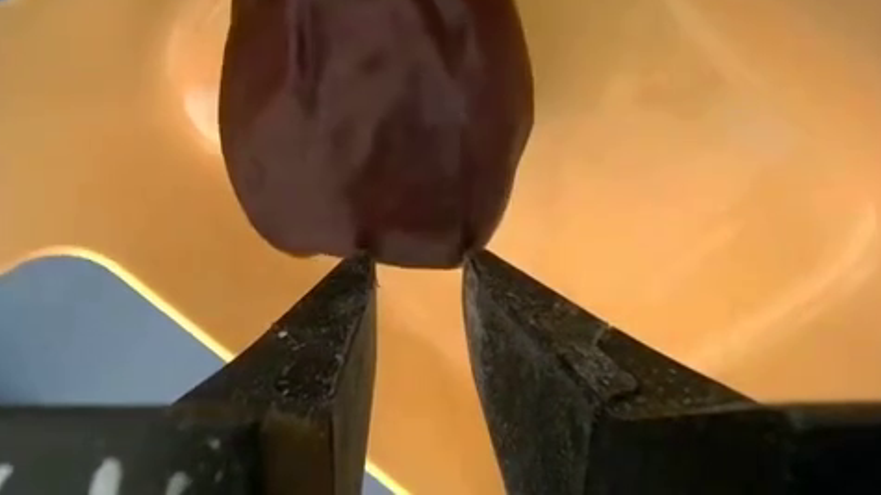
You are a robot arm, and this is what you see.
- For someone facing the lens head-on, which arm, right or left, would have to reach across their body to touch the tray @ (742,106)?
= right
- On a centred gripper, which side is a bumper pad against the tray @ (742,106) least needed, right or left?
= left
